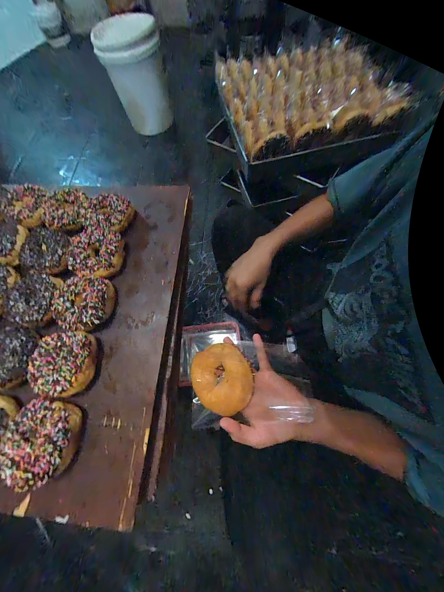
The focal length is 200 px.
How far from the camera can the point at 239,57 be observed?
509 mm

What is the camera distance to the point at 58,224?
0.39 m

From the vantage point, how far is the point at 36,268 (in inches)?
13.93

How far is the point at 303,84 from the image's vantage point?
51.5 cm

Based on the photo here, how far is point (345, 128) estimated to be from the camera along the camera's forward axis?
0.47 metres

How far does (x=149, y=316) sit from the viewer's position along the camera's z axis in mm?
347

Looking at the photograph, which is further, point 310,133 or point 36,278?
point 310,133

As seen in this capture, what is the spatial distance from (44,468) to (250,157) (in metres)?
0.67

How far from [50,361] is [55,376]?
29 mm

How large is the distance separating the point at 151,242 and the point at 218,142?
0.43 metres

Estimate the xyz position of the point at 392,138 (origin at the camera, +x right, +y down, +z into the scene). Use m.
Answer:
(0.424, -0.391, 0.493)

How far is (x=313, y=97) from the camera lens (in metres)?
0.50

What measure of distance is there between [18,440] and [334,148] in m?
0.82

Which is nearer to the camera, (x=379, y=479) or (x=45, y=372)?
(x=379, y=479)

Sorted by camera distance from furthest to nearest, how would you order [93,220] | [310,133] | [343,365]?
[310,133] → [93,220] → [343,365]

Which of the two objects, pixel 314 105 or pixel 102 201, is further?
pixel 314 105

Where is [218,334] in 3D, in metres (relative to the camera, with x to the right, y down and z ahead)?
(-0.012, 0.145, 0.748)

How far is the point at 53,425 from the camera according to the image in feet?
0.86

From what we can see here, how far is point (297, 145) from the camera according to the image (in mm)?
469

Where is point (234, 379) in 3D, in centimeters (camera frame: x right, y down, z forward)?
(1.6, 11.2, 26.6)

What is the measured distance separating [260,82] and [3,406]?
33.15 inches

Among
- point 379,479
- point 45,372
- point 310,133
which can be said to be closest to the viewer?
point 379,479
